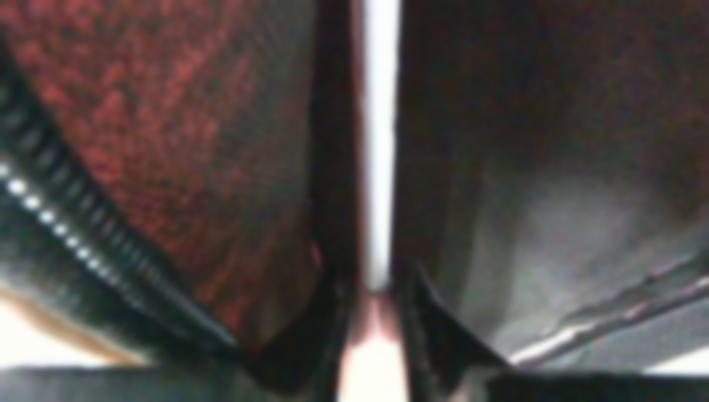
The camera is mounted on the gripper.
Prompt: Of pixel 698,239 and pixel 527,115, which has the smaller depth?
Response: pixel 698,239

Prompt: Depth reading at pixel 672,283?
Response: approximately 145mm

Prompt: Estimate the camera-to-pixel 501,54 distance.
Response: approximately 160mm

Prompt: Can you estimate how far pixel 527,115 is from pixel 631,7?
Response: approximately 41mm

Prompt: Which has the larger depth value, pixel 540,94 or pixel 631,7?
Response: pixel 540,94

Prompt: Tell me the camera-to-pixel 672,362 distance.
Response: approximately 151mm

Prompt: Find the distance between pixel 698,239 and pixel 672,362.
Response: approximately 41mm

